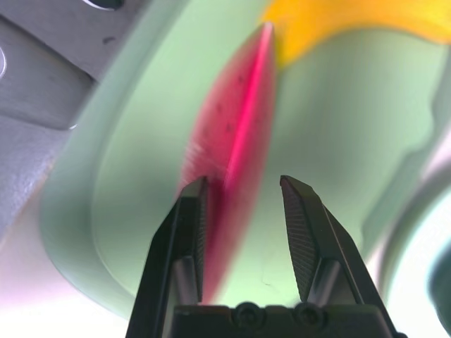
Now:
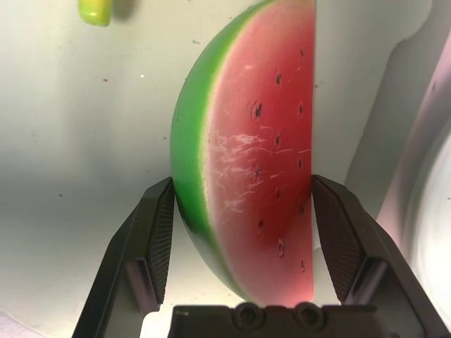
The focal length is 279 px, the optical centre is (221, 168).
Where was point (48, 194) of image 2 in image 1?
[142, 187]
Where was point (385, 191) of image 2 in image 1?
[377, 240]
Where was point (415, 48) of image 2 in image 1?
[413, 156]
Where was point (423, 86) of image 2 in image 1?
[412, 180]
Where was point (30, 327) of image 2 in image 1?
[83, 295]
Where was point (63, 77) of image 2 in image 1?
[189, 105]
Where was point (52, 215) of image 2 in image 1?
[140, 205]
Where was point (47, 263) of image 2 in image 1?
[120, 242]
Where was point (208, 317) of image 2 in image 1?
on the gripper
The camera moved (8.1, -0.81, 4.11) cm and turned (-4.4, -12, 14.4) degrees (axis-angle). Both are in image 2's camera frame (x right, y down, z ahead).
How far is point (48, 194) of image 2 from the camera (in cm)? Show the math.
In image 1: (142, 187)
Lens distortion: small
With the camera's turn undone = (142, 187) rotated by (4.4, 12, -14.4) degrees = (206, 177)
Disparity in x = 206 − 48 = 158 px
Pixels from centre = 206 − 221 = -15 px
Depth = (focal length × move right − pixels from centre × move ahead) ÷ disparity = (279 × 8.1 − (-15) × 4.11) ÷ 158 = (2259.9 − (-61.65)) ÷ 158 = 2321.55 ÷ 158 = 14.7 cm
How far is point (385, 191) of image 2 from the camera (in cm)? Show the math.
In image 1: (377, 240)
Lens distortion: small
With the camera's turn undone = (377, 240) rotated by (4.4, 12, -14.4) degrees = (475, 173)
Disparity in x = 475 − 385 = 90 px
Pixels from centre = 475 − 221 = 254 px
Depth = (focal length × move right − pixels from centre × move ahead) ÷ disparity = (279 × 8.1 − 254 × 4.11) ÷ 90 = (2259.9 − 1043.94) ÷ 90 = 1215.96 ÷ 90 = 13.5 cm
